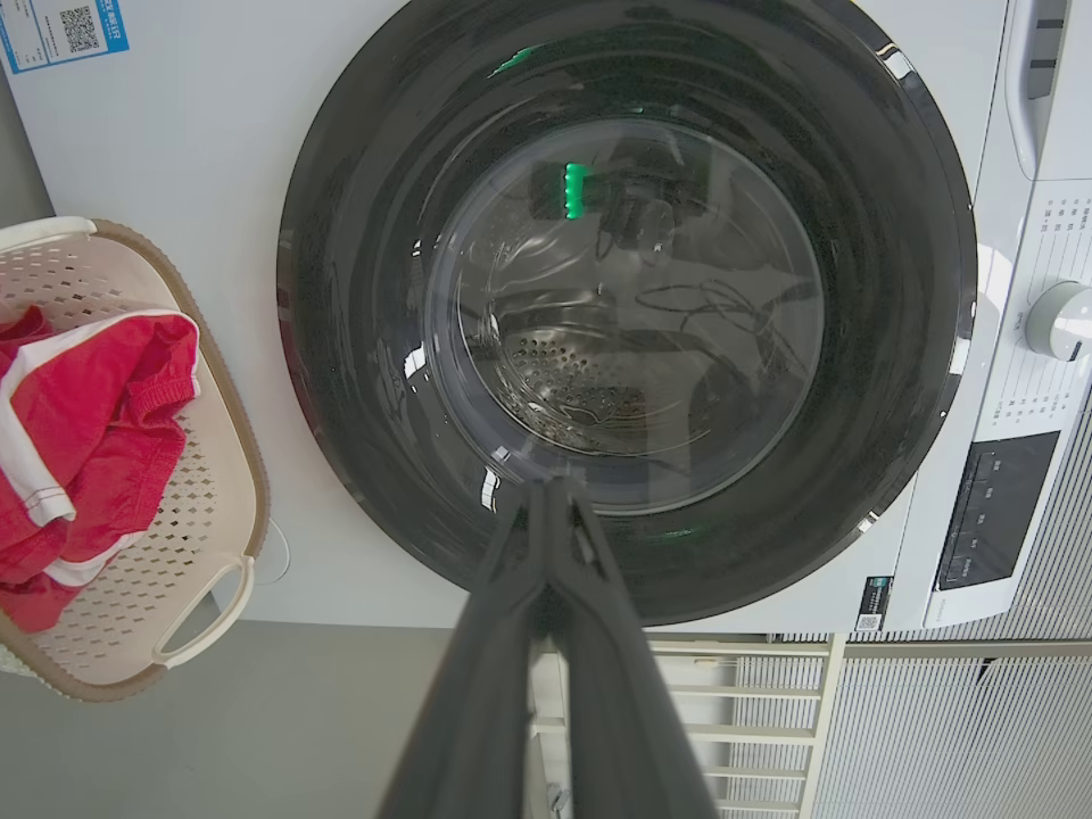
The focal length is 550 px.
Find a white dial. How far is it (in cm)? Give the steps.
Pixel: (1072, 314)
Edge pixels: (1056, 357), (1081, 285)
Span in the image = √((1081 - 1056)² + (357 - 285)²) = 76 px
Physical span ≈ 5.7 cm
Distance = focal length · physical span / span in the image = 550 · 5.7 / 76 = 41.2 cm
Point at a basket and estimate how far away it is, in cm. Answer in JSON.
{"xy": [71, 265], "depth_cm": 37.0}
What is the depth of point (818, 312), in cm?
41.4
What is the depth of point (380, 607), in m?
0.576
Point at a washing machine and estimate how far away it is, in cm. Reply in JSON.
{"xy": [622, 242], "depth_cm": 43.8}
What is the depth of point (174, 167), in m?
0.417
